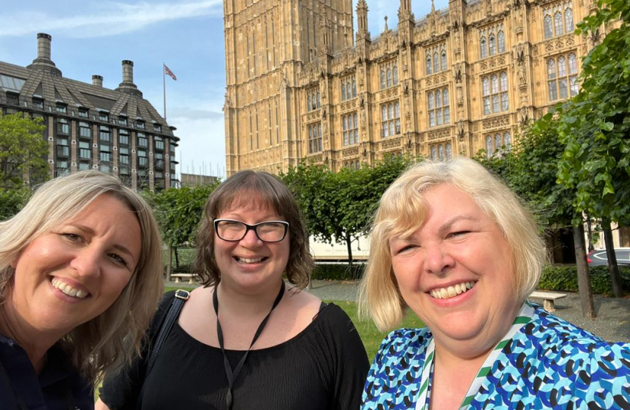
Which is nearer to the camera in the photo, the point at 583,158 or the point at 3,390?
the point at 3,390

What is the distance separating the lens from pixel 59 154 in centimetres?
5694

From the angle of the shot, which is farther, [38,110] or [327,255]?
[38,110]

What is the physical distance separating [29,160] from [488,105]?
2776 cm

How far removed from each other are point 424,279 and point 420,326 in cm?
675

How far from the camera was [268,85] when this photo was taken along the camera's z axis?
3712cm

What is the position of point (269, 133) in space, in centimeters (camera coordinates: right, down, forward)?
(-403, -639, 3681)

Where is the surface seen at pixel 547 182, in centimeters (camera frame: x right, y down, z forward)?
(519, -50, 922)

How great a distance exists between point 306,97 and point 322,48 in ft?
13.4

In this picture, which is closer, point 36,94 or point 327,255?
point 327,255

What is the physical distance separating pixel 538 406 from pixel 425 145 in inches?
1082

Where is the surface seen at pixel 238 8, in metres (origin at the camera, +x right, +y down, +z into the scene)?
(-7.49, -19.25, 40.53)

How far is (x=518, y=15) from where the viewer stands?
23.3 meters

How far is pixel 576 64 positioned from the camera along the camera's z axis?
72.3 ft

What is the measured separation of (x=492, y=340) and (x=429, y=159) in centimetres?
70

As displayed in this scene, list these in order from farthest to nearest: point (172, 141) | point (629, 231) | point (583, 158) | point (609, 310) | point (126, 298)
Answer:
1. point (172, 141)
2. point (629, 231)
3. point (609, 310)
4. point (583, 158)
5. point (126, 298)

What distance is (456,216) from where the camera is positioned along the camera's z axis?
1.29 m

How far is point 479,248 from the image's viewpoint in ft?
4.09

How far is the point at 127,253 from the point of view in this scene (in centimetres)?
145

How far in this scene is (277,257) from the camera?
1.88 metres

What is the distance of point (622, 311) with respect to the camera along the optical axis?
8836mm

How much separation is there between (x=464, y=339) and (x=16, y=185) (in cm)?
2953

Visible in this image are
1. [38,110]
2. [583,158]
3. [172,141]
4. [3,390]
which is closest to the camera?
[3,390]
